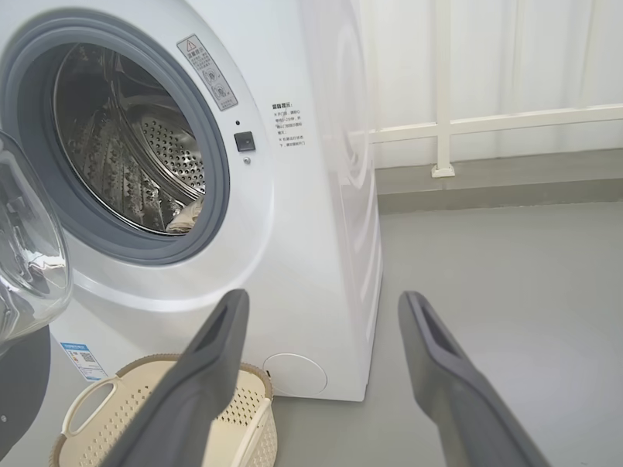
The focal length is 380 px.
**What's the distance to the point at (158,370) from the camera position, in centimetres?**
63.9

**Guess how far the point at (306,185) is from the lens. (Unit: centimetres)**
45.6

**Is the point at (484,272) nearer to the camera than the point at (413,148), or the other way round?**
point at (484,272)

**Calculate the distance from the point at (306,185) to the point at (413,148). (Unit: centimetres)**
105.5

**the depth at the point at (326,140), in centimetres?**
44.5

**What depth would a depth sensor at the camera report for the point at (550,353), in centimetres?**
67.8

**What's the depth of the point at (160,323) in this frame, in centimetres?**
63.4

